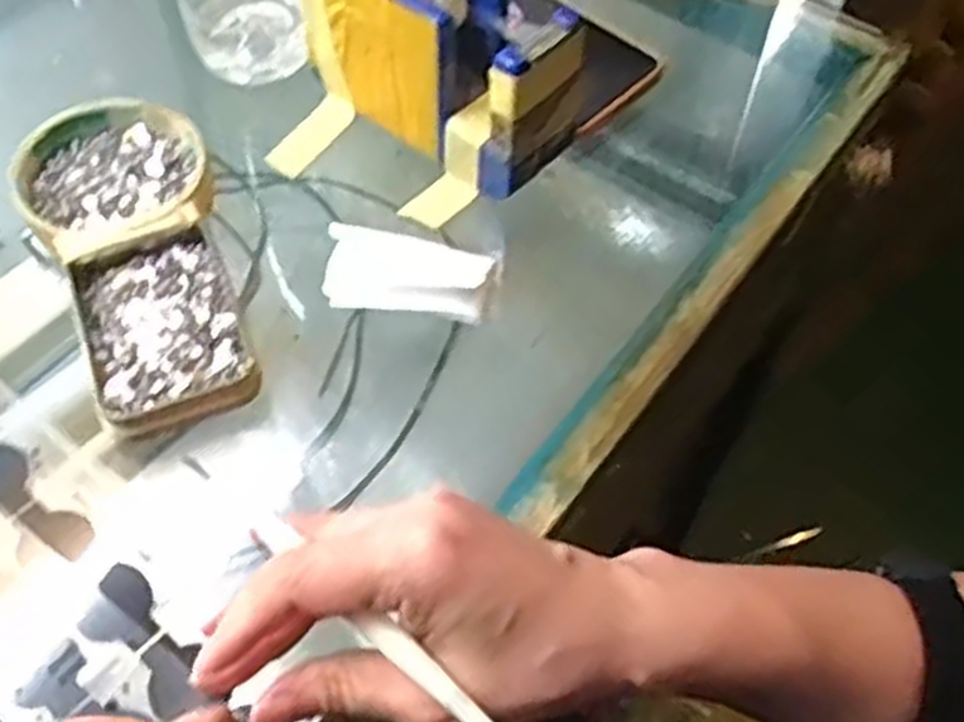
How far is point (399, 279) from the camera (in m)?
0.397
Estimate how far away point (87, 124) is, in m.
0.420
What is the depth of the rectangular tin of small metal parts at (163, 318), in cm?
38.7
